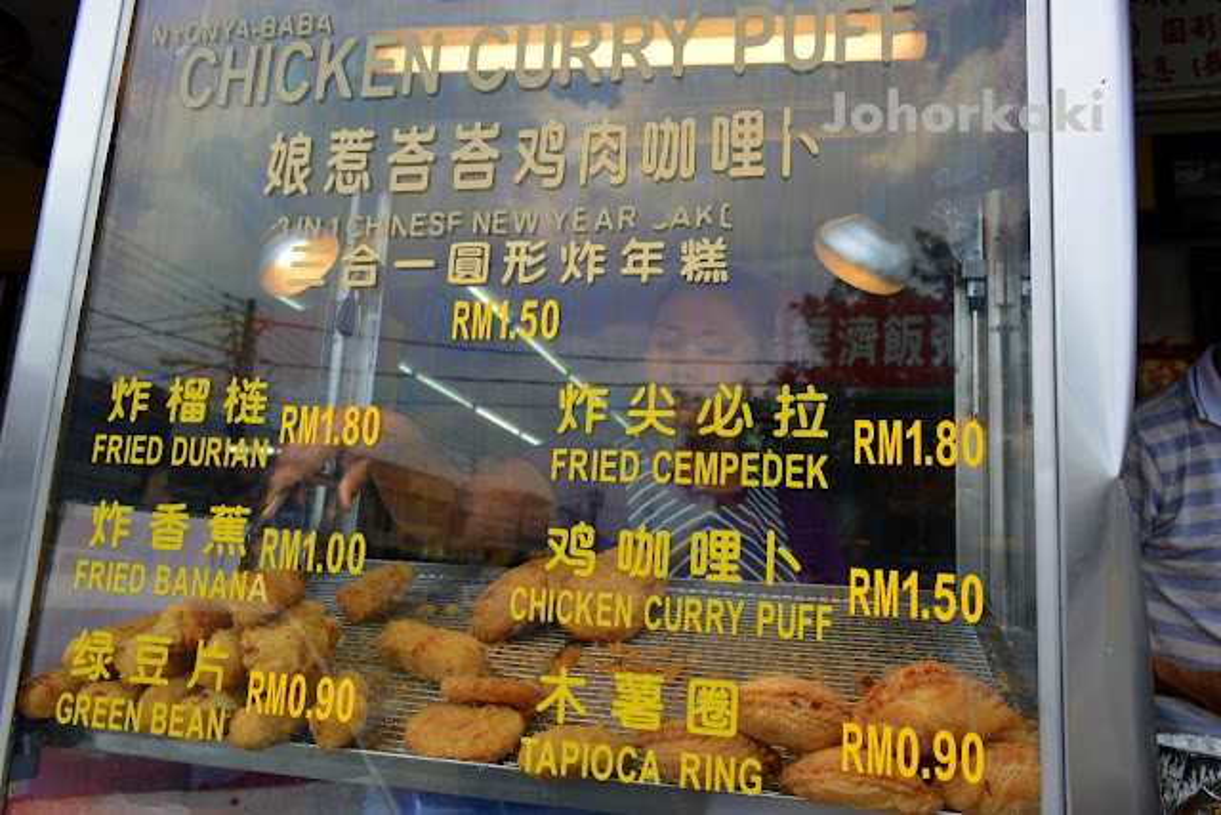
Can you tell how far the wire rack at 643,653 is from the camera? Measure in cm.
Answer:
approx. 68.3 cm
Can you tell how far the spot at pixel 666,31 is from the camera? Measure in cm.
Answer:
approx. 69.6 cm
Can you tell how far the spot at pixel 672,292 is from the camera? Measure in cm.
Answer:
approx. 69.2 cm
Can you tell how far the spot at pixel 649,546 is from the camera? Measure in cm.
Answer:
approx. 67.1 cm
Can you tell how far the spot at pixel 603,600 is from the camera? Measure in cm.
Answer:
approx. 68.0 cm
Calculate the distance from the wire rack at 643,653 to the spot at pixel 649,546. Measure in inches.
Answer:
approx. 3.4 in
